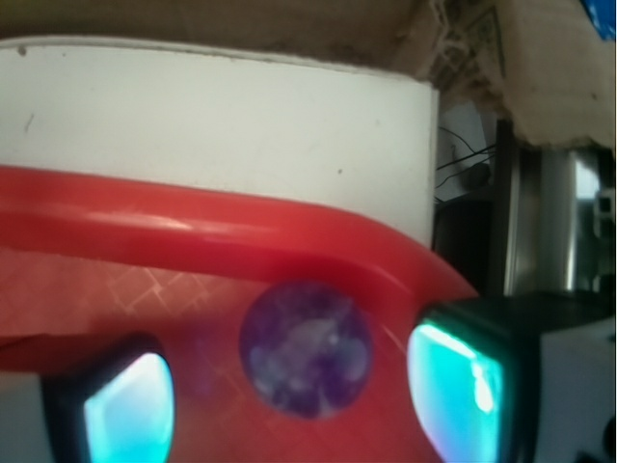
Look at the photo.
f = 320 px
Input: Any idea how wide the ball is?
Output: 2.6 cm
